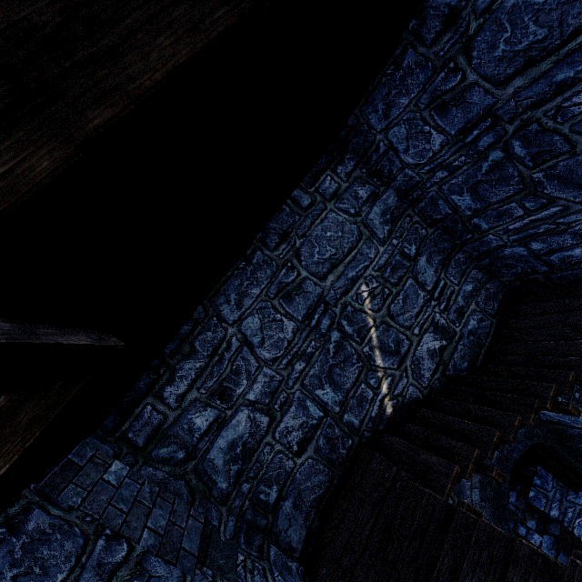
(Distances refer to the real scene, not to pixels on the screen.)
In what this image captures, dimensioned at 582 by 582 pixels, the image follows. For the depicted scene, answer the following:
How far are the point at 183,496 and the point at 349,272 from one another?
396cm

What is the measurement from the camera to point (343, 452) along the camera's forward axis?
4453mm

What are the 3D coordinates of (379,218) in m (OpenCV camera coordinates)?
(1.66, -1.35, 5.45)

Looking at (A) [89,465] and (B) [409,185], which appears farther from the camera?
(B) [409,185]

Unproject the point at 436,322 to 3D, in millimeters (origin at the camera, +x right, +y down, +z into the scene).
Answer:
(2681, 580, 5379)

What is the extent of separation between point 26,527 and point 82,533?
39 centimetres

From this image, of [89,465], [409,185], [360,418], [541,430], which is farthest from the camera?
[541,430]

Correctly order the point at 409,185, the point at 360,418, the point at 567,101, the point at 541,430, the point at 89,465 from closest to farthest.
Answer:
1. the point at 89,465
2. the point at 567,101
3. the point at 360,418
4. the point at 409,185
5. the point at 541,430

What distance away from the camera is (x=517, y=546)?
1279 millimetres

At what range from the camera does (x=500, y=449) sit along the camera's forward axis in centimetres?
586

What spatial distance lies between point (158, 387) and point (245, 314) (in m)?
1.53

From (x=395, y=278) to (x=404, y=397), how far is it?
206 centimetres

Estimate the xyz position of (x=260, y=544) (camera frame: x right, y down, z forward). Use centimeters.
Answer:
(-38, 319, 366)

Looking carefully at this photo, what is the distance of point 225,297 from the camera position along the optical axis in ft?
14.4

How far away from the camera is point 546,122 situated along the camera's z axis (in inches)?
140

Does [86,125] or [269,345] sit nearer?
[86,125]

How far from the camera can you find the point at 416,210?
560 cm

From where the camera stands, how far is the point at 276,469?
414cm

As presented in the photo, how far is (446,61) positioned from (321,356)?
429 cm

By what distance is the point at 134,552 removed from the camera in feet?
7.63

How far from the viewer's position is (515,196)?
448 cm

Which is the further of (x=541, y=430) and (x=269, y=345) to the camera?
(x=541, y=430)

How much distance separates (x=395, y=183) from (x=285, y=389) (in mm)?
4195
